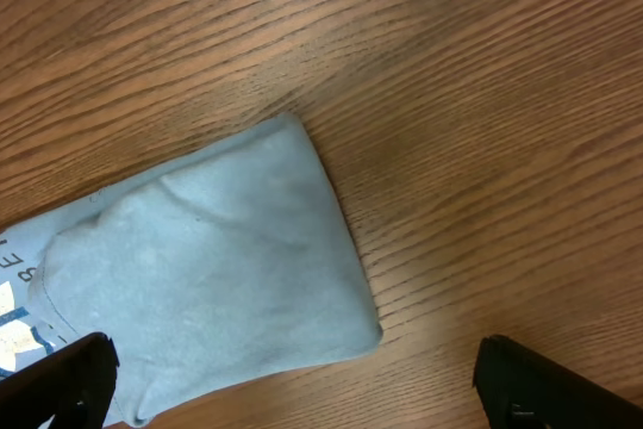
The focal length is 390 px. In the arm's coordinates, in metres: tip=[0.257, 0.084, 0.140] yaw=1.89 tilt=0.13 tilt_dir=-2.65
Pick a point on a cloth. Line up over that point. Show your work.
Cloth: pixel (199, 263)
Spot straight below the gripper: (301, 208)
Offset right in the image ≈ -0.057 m
Offset up in the image ≈ -0.030 m
Image right, in the arm's axes = (cos(yaw), sin(yaw)) = (cos(1.89), sin(1.89)) = (-0.314, 0.949)
Image up, in the arm's axes = (-sin(yaw), cos(yaw)) = (-0.949, -0.314)
Move = offset right × image right + offset up × image up = -0.057 × (-0.314, 0.949) + (-0.030) × (-0.949, -0.314) = (0.046, -0.045) m
New position = tip + move = (0.257, 0.084) + (0.046, -0.045) = (0.303, 0.039) m
Length of the move = √(0.046² + (-0.045)²) = 0.064 m
Lined up before moving (within 0.02 m)? 0.064 ≥ 0.02, so no
